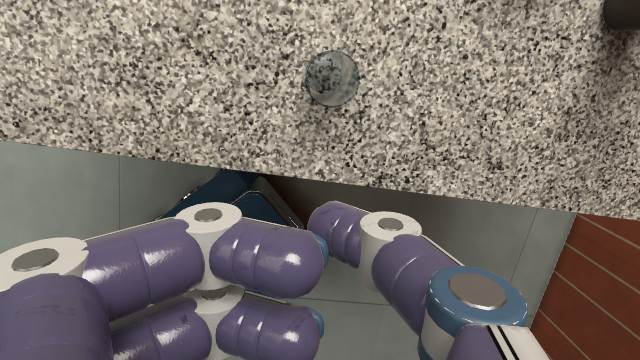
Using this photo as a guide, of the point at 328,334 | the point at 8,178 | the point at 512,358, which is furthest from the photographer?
the point at 328,334

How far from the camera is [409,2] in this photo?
463mm

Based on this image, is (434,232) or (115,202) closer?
(115,202)

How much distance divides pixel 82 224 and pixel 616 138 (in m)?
1.71

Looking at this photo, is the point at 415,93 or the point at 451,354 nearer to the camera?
the point at 451,354

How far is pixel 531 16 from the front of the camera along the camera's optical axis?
1.582 feet

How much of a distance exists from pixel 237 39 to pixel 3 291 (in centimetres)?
44.6

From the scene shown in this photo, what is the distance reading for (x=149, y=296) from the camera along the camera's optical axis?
0.253 ft

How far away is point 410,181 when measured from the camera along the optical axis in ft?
1.78

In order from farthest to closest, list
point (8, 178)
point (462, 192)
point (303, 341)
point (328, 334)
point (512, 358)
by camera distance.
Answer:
point (328, 334)
point (8, 178)
point (462, 192)
point (303, 341)
point (512, 358)

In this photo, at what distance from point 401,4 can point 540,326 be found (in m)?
1.93

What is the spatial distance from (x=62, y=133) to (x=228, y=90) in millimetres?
224

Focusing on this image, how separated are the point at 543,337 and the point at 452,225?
0.77 meters

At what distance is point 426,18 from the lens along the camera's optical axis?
47.1 cm

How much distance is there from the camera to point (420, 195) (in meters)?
1.58

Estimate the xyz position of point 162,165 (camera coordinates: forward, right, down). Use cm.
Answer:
(143.4, -62.1, -5.7)

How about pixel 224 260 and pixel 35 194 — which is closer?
pixel 224 260

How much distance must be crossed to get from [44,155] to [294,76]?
53.40 inches

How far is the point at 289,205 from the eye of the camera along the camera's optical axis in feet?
5.05

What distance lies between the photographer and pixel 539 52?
0.50 metres

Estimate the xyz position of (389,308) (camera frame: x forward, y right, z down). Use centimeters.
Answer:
(175.7, 33.6, 62.1)

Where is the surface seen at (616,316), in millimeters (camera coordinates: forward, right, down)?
(1439, 1174, 541)

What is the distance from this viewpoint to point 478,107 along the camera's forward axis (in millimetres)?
515
